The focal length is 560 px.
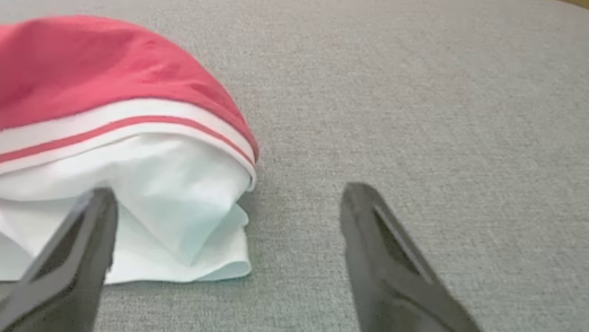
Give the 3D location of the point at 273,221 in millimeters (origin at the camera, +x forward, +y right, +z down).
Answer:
(225, -9, 22)

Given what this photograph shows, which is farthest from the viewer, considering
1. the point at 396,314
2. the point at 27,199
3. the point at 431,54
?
the point at 431,54

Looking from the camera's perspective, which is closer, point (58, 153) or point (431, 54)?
point (58, 153)

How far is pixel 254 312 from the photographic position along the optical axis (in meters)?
0.193

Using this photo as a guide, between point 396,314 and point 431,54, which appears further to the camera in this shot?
point 431,54

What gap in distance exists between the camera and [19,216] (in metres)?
0.199

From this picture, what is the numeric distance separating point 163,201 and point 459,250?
0.116m

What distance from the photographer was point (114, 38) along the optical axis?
22.0 cm

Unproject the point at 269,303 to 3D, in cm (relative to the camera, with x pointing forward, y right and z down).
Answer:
(19.6, -0.9, 4.8)

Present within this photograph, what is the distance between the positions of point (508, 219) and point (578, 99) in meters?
0.129

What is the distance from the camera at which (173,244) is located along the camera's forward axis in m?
0.196

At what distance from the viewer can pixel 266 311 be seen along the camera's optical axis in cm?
19.4

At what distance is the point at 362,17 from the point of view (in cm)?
41.1

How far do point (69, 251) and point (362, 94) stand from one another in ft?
0.777

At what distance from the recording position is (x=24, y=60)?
0.671 ft

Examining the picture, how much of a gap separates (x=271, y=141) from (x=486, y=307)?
0.115m

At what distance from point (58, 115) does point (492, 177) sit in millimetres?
189

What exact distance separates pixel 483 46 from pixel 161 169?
26.5cm

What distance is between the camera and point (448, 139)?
0.929 feet

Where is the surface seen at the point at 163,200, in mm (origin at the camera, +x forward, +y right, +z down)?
(192, -46, 12)

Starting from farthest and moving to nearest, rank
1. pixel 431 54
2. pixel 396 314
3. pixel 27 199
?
pixel 431 54, pixel 27 199, pixel 396 314

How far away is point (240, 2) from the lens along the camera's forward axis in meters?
0.416

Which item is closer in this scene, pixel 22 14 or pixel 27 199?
pixel 27 199
